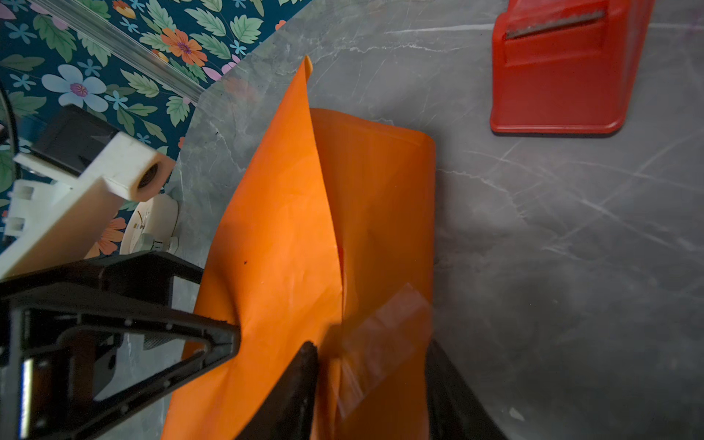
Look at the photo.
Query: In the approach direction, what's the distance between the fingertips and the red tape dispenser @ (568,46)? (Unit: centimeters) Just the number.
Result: 5
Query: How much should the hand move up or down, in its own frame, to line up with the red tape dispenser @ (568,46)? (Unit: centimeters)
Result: 10 up
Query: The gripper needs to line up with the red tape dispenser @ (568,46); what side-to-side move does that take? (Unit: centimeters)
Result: 8 to the right
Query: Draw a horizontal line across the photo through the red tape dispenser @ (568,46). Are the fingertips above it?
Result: no
